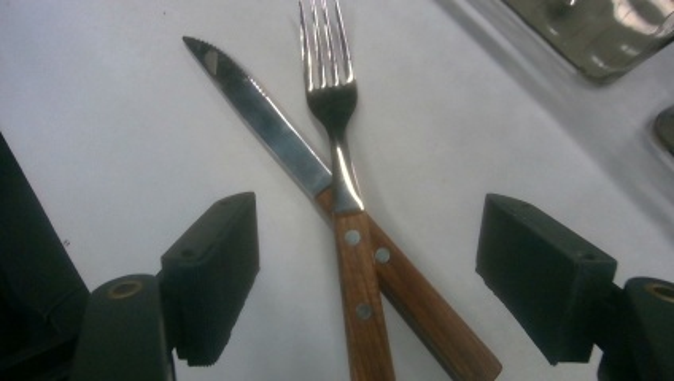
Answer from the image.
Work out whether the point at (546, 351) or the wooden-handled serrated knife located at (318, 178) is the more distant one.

the wooden-handled serrated knife located at (318, 178)

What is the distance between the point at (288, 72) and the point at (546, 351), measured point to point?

150 mm

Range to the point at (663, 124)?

147 mm

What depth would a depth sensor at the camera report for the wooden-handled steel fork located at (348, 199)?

143 mm

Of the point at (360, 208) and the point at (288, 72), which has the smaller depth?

the point at (360, 208)

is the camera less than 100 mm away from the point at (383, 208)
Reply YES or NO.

NO

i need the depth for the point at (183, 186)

160 mm

